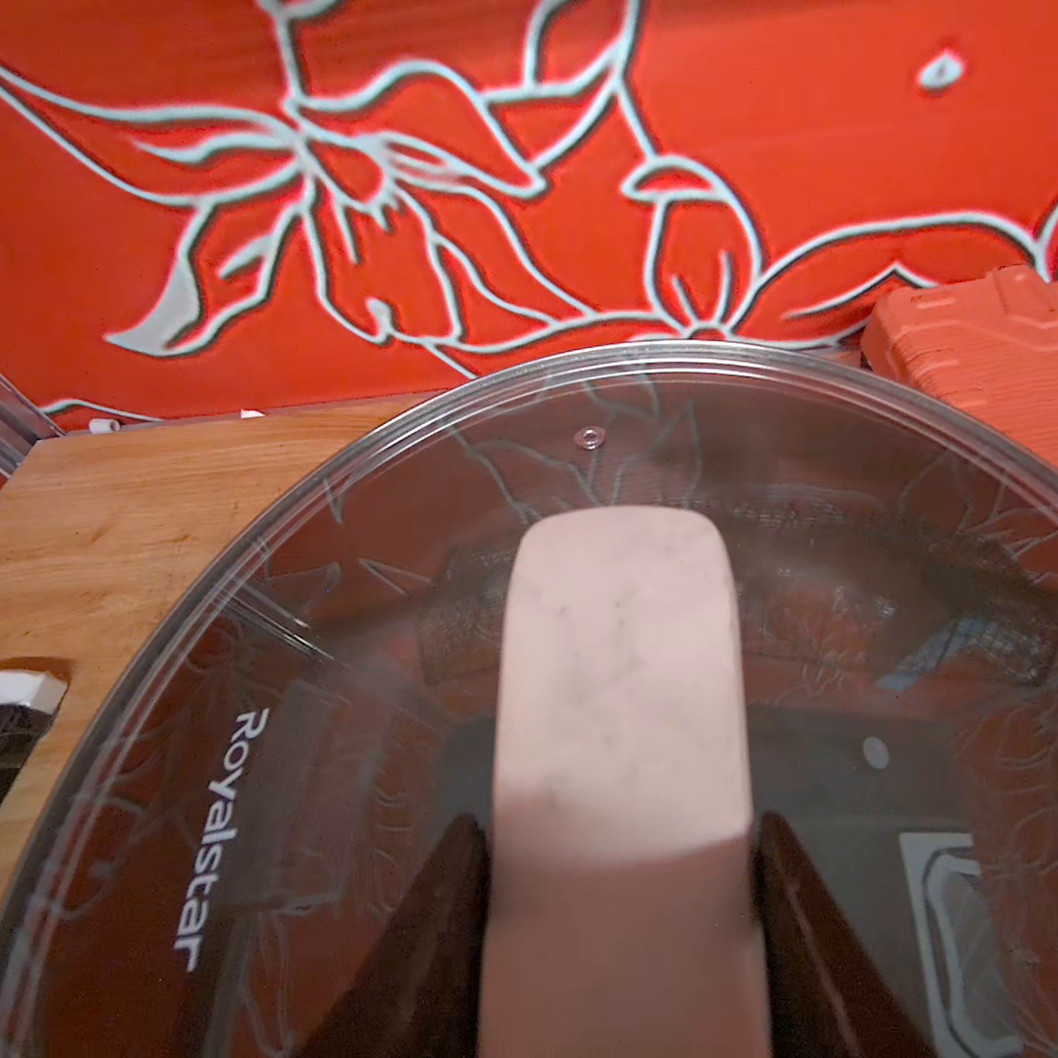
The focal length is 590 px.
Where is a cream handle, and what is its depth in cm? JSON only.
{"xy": [624, 658], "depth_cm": 9.7}
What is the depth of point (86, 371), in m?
0.41
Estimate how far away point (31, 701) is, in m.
0.28
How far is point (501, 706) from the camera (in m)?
0.10
